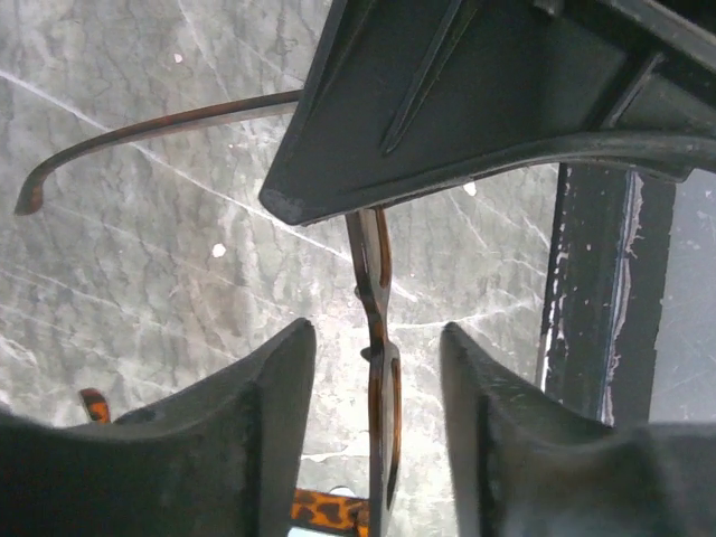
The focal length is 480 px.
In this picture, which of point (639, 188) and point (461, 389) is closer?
point (461, 389)

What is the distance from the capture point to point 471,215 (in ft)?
1.025

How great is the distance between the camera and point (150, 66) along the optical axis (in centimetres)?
24.4

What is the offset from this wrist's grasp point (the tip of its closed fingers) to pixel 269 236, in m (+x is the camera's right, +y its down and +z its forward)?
(-0.054, -0.036, 0.121)

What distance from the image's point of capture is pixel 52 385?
0.790 feet

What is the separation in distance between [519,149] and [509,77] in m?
0.017

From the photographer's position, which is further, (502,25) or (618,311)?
(618,311)

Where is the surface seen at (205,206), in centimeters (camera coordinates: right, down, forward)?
(-7.9, -3.2, 25.8)

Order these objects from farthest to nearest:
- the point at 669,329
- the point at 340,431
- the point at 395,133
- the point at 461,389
the point at 669,329, the point at 340,431, the point at 395,133, the point at 461,389

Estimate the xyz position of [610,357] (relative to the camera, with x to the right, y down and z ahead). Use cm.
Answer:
(19.7, 6.9, 36.0)

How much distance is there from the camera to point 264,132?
0.869ft

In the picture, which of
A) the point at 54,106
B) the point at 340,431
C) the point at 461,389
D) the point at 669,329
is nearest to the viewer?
the point at 461,389

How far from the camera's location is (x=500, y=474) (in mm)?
65

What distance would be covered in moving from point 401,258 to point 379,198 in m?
0.173

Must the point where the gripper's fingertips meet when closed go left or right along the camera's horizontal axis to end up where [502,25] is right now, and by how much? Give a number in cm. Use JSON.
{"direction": "right", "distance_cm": 2.7}

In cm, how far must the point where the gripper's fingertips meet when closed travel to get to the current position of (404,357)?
16.1

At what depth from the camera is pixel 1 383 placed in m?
0.234

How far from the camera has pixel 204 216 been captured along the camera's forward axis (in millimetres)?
258

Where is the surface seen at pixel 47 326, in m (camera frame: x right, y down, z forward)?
(-0.146, 0.027, 0.238)

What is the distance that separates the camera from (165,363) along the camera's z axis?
0.257 m

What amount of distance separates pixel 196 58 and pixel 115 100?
0.044 meters

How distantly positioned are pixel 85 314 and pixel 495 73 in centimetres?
22.1

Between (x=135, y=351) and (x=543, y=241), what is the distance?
0.867ft

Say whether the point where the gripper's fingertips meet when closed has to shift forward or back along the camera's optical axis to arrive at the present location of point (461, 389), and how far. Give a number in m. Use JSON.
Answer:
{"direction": "back", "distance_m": 0.049}

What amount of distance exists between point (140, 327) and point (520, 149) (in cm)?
21.3

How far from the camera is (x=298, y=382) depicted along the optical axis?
0.125 metres

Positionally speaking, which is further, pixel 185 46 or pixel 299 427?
pixel 185 46
